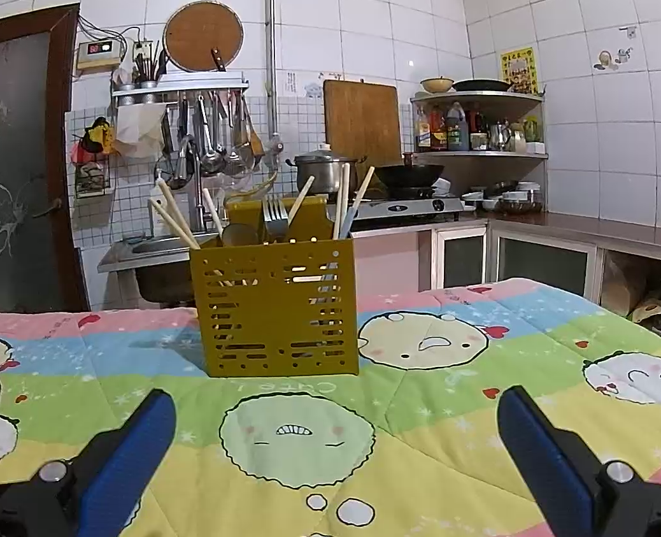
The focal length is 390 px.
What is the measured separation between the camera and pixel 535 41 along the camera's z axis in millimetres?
1712

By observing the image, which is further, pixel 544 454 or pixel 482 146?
pixel 482 146

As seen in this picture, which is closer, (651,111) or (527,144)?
(651,111)

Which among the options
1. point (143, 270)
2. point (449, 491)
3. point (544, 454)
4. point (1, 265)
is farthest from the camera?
point (1, 265)

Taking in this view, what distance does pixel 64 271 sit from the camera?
1.426 meters

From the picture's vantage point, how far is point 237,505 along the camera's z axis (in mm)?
197

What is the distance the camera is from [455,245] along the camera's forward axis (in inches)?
61.78

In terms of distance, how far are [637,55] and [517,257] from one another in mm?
1194

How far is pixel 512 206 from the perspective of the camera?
177.2 centimetres

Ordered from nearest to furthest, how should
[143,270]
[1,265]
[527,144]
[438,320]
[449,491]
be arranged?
[449,491] < [438,320] < [143,270] < [1,265] < [527,144]

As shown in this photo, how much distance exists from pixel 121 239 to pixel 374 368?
1.505 metres

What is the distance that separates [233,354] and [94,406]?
0.481ft

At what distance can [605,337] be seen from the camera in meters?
0.335

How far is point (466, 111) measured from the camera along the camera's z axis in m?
1.959

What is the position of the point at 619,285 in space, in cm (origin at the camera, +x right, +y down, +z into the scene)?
(104.9, 5.6, 114.2)

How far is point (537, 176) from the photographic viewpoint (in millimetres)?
1910

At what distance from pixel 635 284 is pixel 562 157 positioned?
876 mm

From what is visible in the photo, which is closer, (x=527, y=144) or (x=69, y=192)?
(x=69, y=192)

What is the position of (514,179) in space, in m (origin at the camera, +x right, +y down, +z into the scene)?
(1.056, -0.512, 2.042)

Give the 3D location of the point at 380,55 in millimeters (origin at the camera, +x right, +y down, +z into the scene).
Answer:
(268, -1154, 1897)

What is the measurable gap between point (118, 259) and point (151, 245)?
26.7cm

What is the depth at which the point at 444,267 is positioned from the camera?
1.564 metres

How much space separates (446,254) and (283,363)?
1.305 meters
